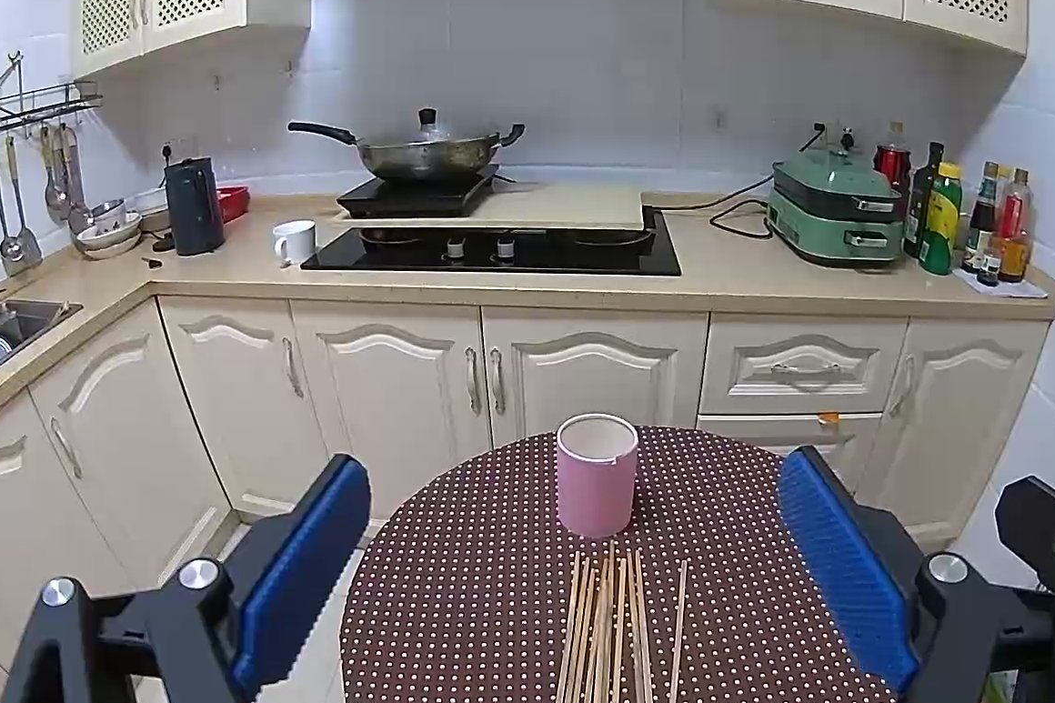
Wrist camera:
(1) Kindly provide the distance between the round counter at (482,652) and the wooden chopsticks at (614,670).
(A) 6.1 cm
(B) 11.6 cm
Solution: B
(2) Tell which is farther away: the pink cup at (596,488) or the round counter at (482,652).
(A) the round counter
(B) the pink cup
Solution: B
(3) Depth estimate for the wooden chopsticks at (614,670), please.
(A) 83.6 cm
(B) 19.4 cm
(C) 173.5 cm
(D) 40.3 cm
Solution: D
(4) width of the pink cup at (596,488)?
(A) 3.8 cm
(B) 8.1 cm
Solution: B
